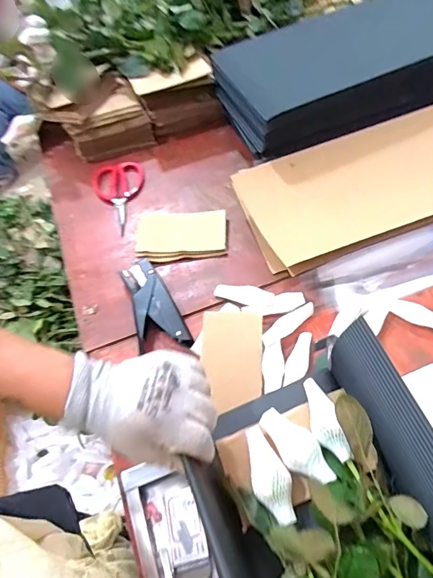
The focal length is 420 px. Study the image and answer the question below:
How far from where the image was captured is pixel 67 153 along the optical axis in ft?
2.781

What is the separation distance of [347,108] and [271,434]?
0.538 metres

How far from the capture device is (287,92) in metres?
0.868

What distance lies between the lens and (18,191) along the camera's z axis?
2.077 m

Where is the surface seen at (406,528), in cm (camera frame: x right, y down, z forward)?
(15.6, 19.6, 33.5)

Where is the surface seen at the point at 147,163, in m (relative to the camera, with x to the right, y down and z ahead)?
(-0.128, -0.236, 0.803)

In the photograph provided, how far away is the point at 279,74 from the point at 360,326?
2.216 ft

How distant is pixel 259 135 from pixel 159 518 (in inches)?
21.77

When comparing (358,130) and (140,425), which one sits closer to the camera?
(140,425)

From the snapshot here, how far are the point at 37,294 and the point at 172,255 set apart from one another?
530 mm

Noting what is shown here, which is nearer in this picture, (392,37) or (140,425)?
(140,425)

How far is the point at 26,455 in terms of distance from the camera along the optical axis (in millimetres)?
1249

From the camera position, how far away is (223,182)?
2.471 feet

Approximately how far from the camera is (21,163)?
84.92 inches

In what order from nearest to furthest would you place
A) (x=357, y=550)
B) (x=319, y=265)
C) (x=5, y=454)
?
(x=357, y=550), (x=319, y=265), (x=5, y=454)

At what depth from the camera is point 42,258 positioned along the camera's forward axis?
116.6 centimetres

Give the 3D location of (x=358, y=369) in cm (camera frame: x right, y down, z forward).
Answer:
(12.7, 7.2, 36.6)

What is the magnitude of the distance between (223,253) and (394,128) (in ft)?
1.195

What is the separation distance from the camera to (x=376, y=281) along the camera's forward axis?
608 mm

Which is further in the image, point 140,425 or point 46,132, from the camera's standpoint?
point 46,132

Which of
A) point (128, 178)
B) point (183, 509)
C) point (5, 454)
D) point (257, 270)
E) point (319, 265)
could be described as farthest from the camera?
point (5, 454)

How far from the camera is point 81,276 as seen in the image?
67.6cm

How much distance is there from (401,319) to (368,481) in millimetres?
286
